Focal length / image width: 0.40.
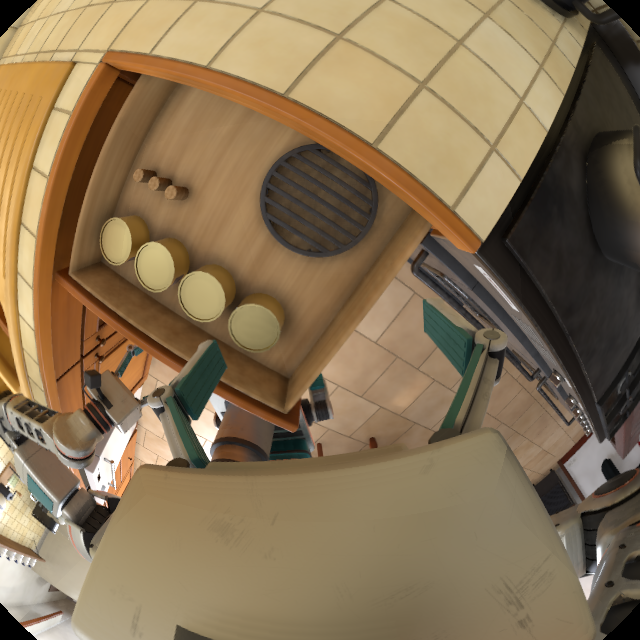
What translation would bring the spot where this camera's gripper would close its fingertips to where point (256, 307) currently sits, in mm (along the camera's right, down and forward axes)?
(-97, -30, 214)

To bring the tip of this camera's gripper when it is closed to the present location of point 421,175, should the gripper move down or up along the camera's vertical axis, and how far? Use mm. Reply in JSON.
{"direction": "up", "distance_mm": 157}

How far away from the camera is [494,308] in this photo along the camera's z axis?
477 millimetres

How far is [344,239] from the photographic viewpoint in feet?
1.299

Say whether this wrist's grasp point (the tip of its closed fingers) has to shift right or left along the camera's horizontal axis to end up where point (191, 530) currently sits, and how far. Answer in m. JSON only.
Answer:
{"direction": "left", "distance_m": 0.025}

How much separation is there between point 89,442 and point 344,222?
553 millimetres

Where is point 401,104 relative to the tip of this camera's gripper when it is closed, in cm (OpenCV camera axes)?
(8.3, -22.9, 1.5)

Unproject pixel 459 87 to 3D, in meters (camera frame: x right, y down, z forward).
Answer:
(0.155, -0.258, 0.171)

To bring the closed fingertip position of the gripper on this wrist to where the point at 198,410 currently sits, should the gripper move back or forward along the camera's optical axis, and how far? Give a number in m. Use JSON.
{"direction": "back", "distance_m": 0.040}

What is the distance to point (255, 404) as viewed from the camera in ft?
1.324

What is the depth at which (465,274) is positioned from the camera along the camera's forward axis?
1.472 ft

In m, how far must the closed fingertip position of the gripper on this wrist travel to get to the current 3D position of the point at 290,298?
0.272

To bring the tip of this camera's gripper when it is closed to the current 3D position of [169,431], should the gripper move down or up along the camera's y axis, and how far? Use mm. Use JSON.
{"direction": "down", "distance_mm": 41}

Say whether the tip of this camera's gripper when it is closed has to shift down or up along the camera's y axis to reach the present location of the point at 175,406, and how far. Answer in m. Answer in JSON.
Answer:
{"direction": "down", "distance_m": 0.031}

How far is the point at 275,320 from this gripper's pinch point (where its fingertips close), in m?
0.230

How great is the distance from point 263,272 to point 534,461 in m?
3.661

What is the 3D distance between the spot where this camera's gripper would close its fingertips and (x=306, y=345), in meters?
0.303

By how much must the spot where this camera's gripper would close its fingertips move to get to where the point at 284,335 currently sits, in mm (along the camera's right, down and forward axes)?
(-64, 18, 292)

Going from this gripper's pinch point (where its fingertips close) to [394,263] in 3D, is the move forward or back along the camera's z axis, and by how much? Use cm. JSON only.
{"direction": "forward", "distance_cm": 15.7}

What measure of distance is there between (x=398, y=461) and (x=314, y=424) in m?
1.656
